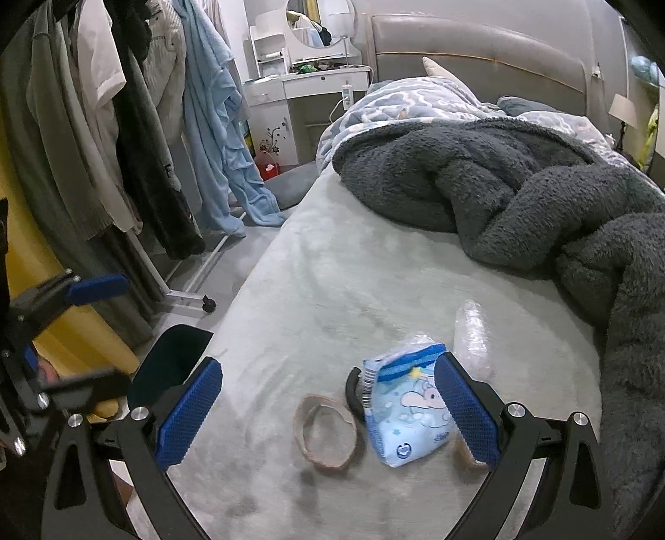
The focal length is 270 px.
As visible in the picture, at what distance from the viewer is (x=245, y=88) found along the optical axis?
4.127 ft

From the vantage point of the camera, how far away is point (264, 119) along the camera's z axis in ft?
4.583

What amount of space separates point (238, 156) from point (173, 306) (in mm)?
735

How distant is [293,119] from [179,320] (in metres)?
1.287

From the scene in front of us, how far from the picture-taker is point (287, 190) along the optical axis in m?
1.340

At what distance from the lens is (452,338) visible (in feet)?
0.691

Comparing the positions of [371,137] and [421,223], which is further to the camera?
[371,137]

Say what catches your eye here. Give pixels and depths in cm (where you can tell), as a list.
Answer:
- brown tape ring (328,438)
- crumpled clear plastic bottle (470,334)
- light blue printed packet (408,413): 14.3 cm
- dark fluffy blanket (521,196): 23.0 cm
- black ring (353,394)
- bin (172,364): 47.2 cm

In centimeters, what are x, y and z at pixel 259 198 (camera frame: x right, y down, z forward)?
(-36.9, -36.4, 128.1)

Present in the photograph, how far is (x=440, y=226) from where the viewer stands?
1.058 ft

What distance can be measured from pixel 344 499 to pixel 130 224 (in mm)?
714

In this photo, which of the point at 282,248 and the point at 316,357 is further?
the point at 282,248

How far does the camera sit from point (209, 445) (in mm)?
160

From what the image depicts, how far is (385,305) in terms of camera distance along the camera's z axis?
0.812ft

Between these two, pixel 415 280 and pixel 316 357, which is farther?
pixel 415 280

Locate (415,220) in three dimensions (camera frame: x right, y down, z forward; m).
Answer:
(0.107, -0.065, 0.329)

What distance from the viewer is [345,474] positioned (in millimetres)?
139

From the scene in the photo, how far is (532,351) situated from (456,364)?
0.531 feet
